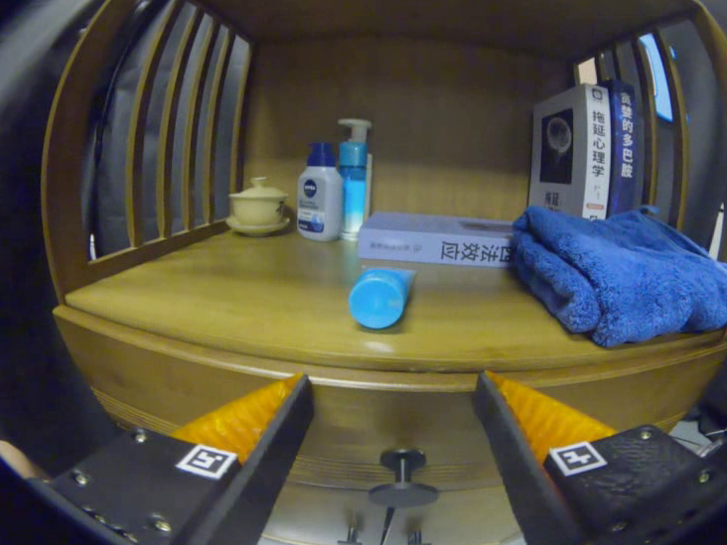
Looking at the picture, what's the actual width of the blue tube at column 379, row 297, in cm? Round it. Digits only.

3

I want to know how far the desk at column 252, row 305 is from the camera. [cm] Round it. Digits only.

20

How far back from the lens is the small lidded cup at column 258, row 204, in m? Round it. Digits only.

0.38

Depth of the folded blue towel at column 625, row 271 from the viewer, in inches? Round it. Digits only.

6

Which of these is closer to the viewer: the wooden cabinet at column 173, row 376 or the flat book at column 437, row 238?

wooden cabinet

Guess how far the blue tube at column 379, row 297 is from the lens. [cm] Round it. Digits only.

18

